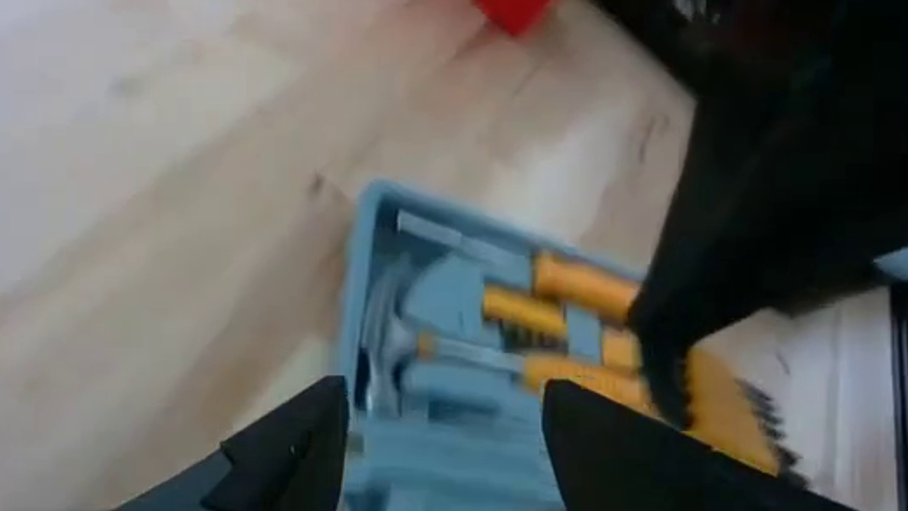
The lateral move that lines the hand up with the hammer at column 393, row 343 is 1.5 centimeters to the left.
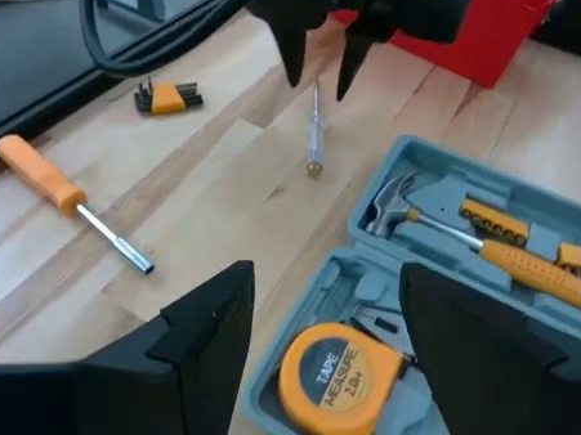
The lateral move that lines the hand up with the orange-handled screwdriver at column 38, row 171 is 20.2 centimeters to the left.
